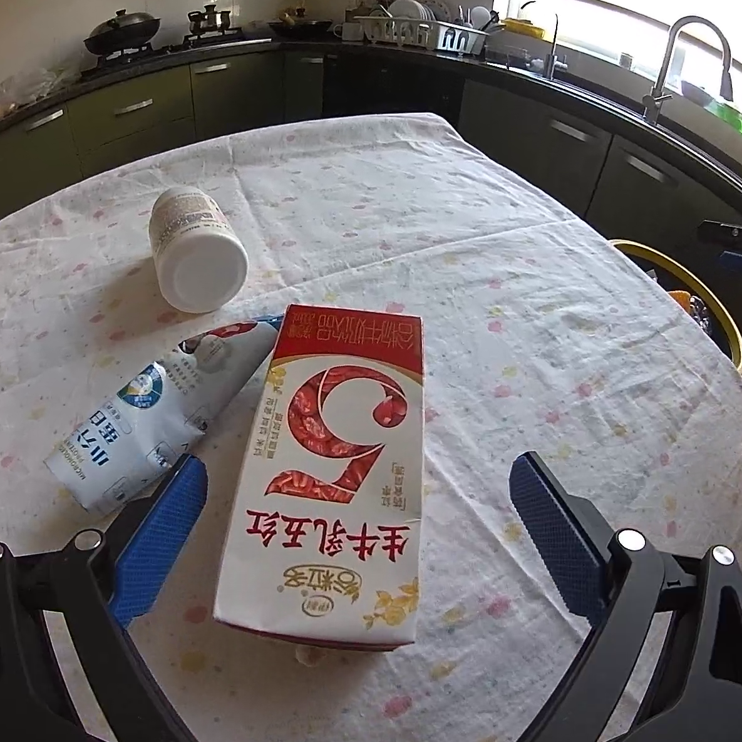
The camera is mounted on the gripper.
<question>In a NumPy image array indexed as img[row, col] with row 0 at the top, is the row index of the crumpled white-and-blue pouch smaller than that of the white bottle at pixel (195,256)?</question>
<answer>No.</answer>
<question>If the image were displayed upside down on a monitor, which of the crumpled white-and-blue pouch or the white bottle at pixel (195,256) would a viewer see further up the screen?</question>
<answer>The crumpled white-and-blue pouch.</answer>
<question>Suppose two copies of the crumpled white-and-blue pouch slid sideways at the same speed in opposite directions. Which way, left or right, is the one that exits the photo last going?</question>
<answer>Right.</answer>
